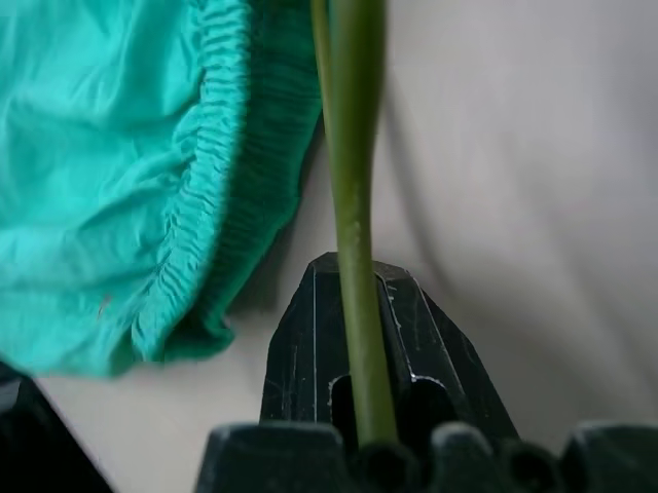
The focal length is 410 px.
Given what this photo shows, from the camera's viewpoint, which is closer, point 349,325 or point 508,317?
point 349,325

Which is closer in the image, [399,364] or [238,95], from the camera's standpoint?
[399,364]

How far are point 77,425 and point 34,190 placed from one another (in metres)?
0.118

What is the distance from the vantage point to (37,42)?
15.2 centimetres

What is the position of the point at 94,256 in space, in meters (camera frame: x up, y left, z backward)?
(-0.003, 0.072, -0.125)

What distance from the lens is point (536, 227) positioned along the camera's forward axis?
0.087m

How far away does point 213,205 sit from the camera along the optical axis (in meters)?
0.090

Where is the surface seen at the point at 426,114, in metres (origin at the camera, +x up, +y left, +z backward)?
(0.031, -0.024, -0.095)

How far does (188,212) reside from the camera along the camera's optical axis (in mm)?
96

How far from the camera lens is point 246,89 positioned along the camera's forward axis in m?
0.084

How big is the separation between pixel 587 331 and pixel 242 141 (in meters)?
0.083

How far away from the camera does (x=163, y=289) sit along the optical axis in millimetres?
100

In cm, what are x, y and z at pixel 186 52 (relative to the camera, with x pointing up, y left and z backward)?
(4.9, 3.5, -10.2)

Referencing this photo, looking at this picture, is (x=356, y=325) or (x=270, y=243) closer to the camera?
(x=356, y=325)

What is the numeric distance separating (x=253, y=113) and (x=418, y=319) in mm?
55

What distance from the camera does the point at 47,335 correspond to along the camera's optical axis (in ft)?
0.475

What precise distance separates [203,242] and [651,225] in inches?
3.64

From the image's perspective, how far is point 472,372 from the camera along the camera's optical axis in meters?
0.061

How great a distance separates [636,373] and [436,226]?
5.0 centimetres

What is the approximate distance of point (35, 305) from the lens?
0.149 m

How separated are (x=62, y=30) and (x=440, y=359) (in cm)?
17.4

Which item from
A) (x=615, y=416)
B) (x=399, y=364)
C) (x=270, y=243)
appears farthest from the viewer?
(x=270, y=243)

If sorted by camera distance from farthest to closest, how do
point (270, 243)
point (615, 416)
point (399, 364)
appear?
point (270, 243), point (615, 416), point (399, 364)
